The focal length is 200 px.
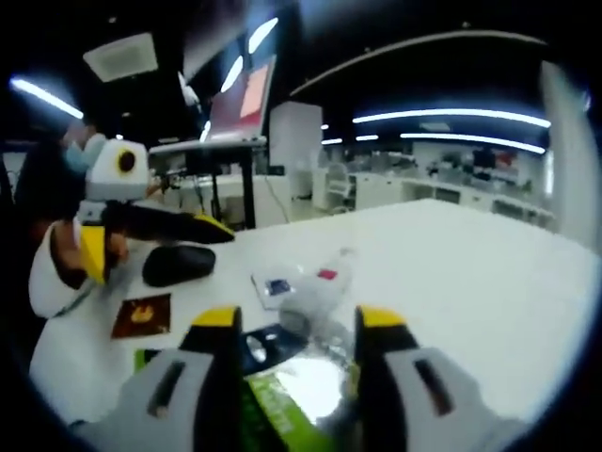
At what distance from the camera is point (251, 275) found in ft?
0.737

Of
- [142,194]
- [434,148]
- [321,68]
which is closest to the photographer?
[142,194]

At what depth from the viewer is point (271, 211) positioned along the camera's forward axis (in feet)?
6.287

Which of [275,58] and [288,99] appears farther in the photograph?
[288,99]

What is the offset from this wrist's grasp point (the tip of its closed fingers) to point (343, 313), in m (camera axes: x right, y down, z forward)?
(0.028, 0.024, 0.031)

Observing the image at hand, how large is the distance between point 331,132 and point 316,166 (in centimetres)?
166.3

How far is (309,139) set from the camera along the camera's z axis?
4317mm

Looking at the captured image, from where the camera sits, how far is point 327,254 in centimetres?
27.7

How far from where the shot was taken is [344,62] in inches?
96.14

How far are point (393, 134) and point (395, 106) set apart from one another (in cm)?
73.8

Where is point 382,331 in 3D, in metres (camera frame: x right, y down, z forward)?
(0.039, 0.052, 0.078)

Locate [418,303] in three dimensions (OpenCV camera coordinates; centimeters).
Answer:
(11.6, 7.8, 15.6)

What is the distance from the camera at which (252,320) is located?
0.151m

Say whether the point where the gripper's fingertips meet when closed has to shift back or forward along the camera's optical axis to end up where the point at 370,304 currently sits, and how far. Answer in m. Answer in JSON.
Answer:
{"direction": "forward", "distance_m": 0.039}

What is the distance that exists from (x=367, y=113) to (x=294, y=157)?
216.1 centimetres

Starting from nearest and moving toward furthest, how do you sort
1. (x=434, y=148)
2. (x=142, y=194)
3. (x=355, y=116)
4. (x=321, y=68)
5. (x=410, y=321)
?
(x=410, y=321) → (x=142, y=194) → (x=321, y=68) → (x=434, y=148) → (x=355, y=116)

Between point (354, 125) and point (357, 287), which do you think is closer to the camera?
point (357, 287)

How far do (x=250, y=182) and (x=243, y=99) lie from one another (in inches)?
10.89

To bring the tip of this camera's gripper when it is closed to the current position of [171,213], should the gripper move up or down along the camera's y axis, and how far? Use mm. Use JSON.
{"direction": "up", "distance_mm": 66}

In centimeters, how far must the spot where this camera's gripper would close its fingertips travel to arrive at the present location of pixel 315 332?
3.1

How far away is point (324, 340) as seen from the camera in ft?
0.420

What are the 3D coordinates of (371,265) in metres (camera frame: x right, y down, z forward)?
(0.093, 0.054, 0.241)

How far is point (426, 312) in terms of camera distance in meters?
0.142

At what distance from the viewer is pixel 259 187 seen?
1.813 meters

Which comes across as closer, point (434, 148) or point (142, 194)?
point (142, 194)

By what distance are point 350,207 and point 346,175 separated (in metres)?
0.544

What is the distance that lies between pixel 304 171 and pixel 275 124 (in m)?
1.427
